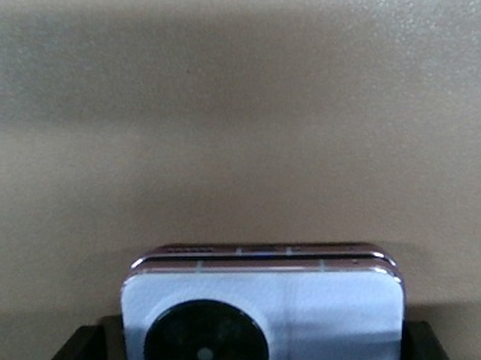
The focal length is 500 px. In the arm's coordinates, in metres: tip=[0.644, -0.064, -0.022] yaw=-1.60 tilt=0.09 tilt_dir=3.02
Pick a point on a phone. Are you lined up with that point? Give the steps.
Phone: at (263, 347)
Going straight down, the gripper lands at: (255, 332)
Gap right in the image ≈ 0.005 m
Gap up in the image ≈ 0.013 m, after correcting for the viewing angle (in raw pixels, the point is below the landing spot)
Image right, in the arm's axes = (cos(yaw), sin(yaw)) = (cos(-1.60), sin(-1.60)) = (-0.029, -1.000)
Image up, in the arm's axes = (-sin(yaw), cos(yaw)) = (1.000, -0.029)
Move = gap right × image right + gap up × image up = 0.005 × (-0.029, -1.000) + 0.013 × (1.000, -0.029) = (0.013, -0.005) m
Goal = tip + move = (0.644, -0.064) + (0.013, -0.005) = (0.657, -0.069) m
Distance to move = √(0.013² + (-0.005)²) = 0.014 m
Lined up (within 0.02 m)? 0.014 < 0.02, so yes
